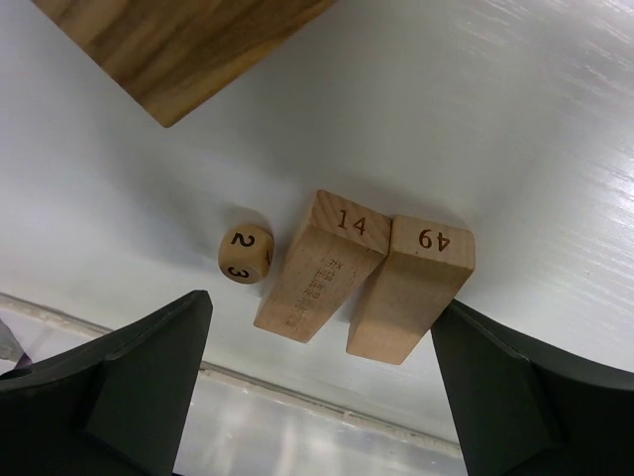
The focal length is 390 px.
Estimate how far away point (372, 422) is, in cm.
27.3
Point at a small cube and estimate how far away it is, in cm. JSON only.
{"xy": [244, 255], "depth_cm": 12.8}
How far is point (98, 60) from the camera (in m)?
0.064
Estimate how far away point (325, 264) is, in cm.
12.2
